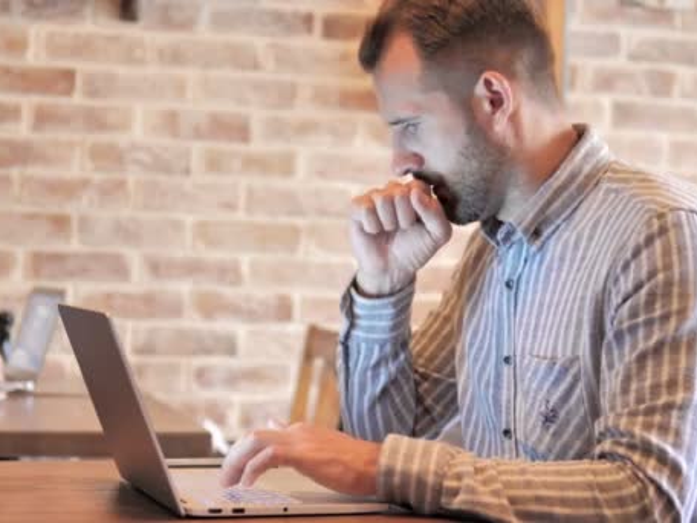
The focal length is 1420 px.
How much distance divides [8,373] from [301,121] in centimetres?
113

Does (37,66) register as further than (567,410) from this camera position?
Yes

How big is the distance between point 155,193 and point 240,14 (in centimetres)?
52

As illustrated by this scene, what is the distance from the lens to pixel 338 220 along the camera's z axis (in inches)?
149

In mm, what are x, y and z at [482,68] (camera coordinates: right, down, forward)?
(164, -237, 1741)

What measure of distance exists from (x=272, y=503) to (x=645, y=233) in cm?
50

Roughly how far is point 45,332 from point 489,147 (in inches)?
60.9

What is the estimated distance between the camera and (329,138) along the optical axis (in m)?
3.79

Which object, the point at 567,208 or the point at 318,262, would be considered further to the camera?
the point at 318,262

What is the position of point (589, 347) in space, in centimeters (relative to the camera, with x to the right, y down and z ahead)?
(27, 10, 158)

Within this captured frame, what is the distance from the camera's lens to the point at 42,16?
12.0ft

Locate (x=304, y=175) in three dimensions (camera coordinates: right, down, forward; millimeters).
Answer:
(-116, -230, 3781)

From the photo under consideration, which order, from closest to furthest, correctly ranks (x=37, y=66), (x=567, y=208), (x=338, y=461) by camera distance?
(x=338, y=461) → (x=567, y=208) → (x=37, y=66)

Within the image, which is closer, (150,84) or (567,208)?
(567,208)

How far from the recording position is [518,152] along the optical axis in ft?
5.79

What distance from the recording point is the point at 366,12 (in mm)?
3825

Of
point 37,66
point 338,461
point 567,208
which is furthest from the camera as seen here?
point 37,66

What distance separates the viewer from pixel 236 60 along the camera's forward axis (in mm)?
3744

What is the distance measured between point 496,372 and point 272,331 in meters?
2.02

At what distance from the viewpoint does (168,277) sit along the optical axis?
372cm

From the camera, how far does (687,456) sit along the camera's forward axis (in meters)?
1.41

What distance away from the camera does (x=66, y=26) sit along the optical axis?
3657 millimetres

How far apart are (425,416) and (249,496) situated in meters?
0.54
